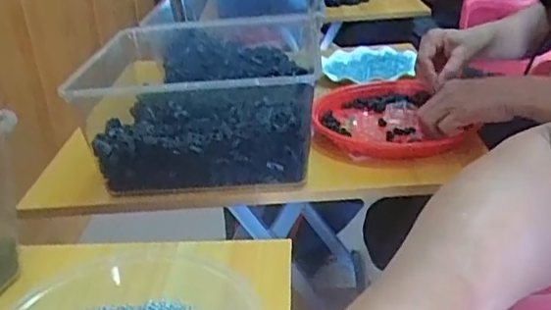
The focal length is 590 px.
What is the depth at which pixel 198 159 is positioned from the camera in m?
0.70

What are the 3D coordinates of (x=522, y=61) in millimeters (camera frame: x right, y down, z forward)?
(395, -150, 940)

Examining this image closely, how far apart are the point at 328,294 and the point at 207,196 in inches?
23.06

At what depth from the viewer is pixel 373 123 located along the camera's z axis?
841mm

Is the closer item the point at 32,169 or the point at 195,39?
the point at 195,39

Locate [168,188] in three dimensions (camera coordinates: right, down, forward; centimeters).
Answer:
(-13.1, 4.1, 71.4)

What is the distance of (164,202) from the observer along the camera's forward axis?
0.72 m

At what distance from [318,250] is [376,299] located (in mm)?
983

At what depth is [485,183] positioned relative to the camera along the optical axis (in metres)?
0.31

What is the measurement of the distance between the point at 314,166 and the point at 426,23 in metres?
1.01

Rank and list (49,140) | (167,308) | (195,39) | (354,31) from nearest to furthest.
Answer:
(167,308) < (195,39) < (49,140) < (354,31)

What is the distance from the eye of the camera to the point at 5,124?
1.579 ft

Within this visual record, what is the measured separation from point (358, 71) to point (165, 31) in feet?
1.14

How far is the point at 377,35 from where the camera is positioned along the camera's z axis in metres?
1.67

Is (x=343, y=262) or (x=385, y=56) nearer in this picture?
(x=385, y=56)

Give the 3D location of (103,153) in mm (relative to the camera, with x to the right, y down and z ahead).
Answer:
(-204, -2, 694)

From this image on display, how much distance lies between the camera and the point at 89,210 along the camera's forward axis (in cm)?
73.9

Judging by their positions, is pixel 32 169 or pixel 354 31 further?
pixel 354 31

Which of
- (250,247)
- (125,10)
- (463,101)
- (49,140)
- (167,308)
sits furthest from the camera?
(125,10)

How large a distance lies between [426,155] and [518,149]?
412 millimetres

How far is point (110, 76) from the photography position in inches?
39.03

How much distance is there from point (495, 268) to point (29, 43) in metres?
1.30

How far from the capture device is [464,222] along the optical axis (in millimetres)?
280
